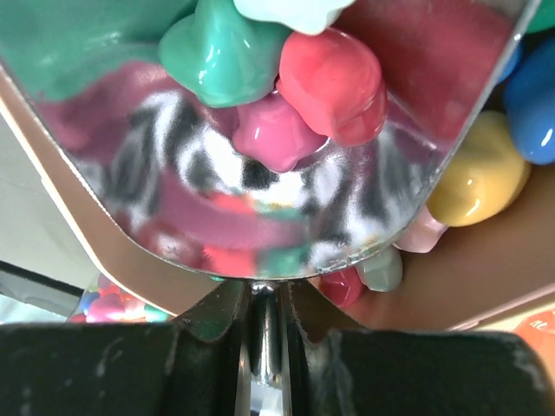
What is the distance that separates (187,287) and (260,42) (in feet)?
0.358

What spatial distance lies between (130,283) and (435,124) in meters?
0.109

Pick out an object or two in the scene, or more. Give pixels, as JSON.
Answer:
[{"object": "metal scoop", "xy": [260, 199]}]

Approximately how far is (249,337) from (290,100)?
69mm

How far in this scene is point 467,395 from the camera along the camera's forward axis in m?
0.030

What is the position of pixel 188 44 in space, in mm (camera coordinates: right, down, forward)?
(-17, -32, 64)

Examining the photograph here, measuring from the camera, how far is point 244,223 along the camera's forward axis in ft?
0.300

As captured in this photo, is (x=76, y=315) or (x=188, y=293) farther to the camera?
(x=76, y=315)

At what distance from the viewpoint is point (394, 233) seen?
0.082 meters

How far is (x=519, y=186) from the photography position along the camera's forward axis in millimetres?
71

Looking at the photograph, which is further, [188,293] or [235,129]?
[188,293]

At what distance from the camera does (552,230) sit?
63mm

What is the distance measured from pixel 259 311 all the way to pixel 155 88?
7.0cm

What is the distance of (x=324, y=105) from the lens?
6.4 centimetres

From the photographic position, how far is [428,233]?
0.300 ft

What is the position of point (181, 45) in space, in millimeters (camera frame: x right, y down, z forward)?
(-18, -32, 64)

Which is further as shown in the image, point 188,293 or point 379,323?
point 188,293

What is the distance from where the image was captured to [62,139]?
0.064 meters
